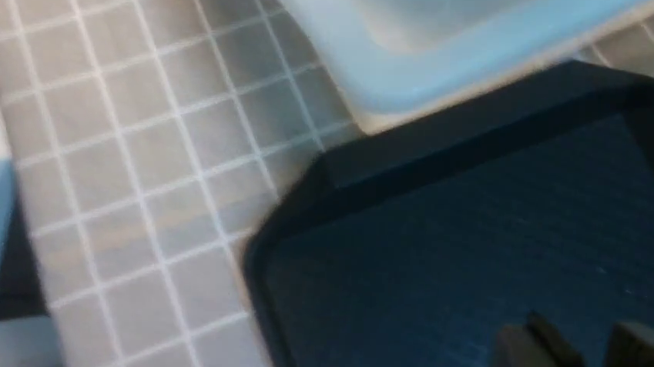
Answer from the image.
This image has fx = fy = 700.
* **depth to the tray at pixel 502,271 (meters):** 0.42
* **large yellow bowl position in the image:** can't see any large yellow bowl
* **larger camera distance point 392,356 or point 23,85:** point 23,85
